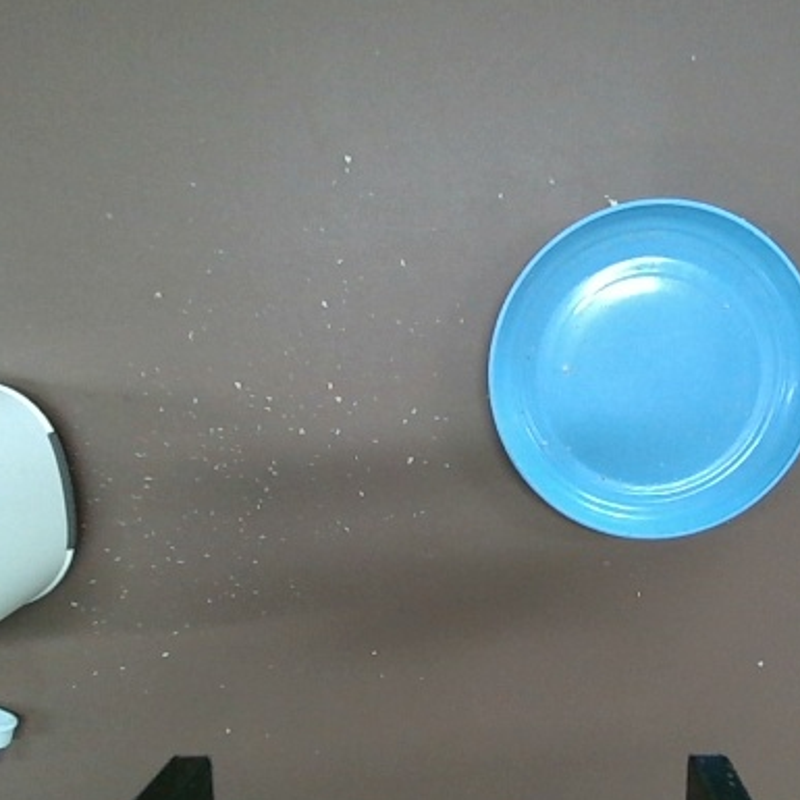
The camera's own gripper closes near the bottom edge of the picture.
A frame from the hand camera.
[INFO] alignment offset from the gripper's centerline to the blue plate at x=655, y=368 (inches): 4.0 right, then 3.7 up
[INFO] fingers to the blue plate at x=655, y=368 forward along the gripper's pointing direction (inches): 13.1
